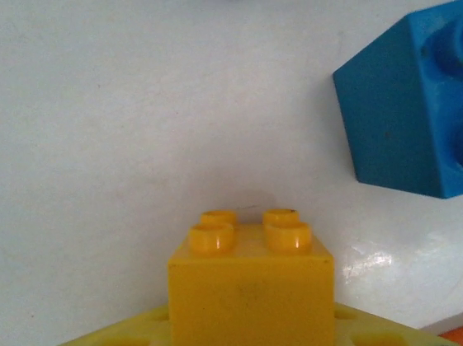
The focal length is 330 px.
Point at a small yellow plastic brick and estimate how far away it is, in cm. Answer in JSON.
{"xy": [252, 286], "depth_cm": 6.1}
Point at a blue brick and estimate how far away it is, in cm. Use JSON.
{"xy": [424, 95], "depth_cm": 5.3}
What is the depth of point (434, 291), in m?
0.098
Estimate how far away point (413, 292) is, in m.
0.098
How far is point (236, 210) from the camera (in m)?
0.091
